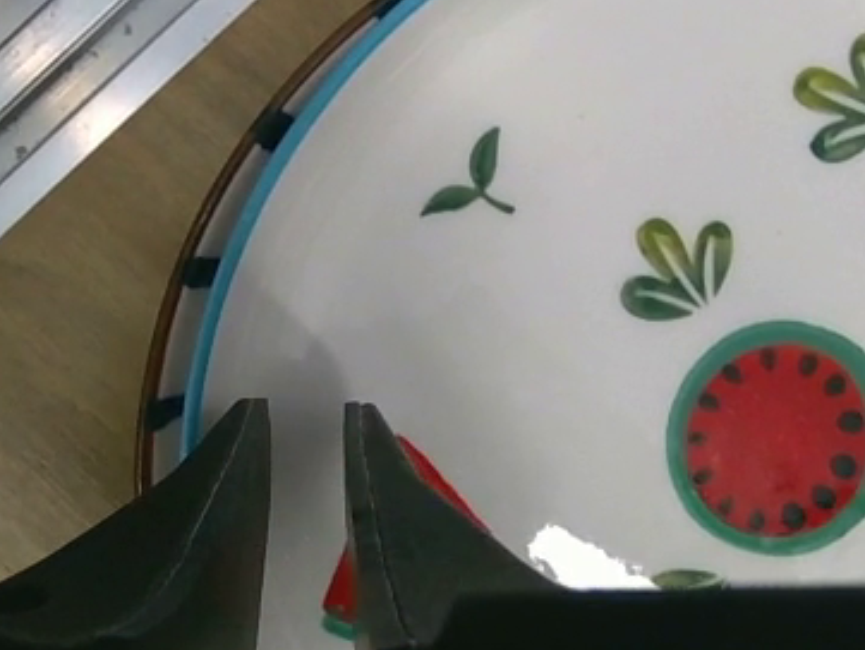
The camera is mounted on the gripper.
With columns numbered from the right edge, is the column shift that would bring the aluminium rail at (x=27, y=82) to the centre negative or positive?
Answer:
negative
Of the two upright gridlines in a rule-of-thirds overlay, which one, left or right, is more distant from the aluminium rail at (x=27, y=82)?
Answer:
right
